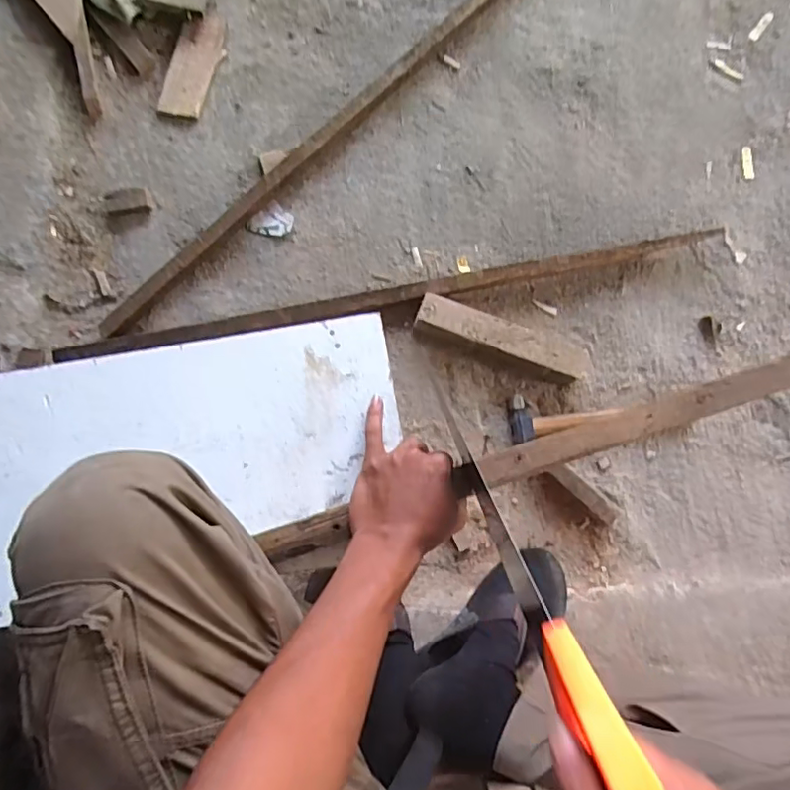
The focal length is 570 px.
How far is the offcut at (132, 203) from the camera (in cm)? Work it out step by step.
Opposite edges: (103, 204), (153, 199)
Real size ≈ 7.4 cm
Apparent size = √((153 - 103)² + (204 - 199)²) = 50 px
Distance from the camera = focal length · real size / apparent size = 570 · 7.4 / 50 = 84.4 cm
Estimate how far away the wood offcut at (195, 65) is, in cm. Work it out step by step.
Opposite edges: (213, 10), (177, 117)
Real size ≈ 17.5 cm
Apparent size = √((213 - 177)² + (117 - 10)²) = 113 px
Distance from the camera = focal length · real size / apparent size = 570 · 17.5 / 113 = 88.3 cm
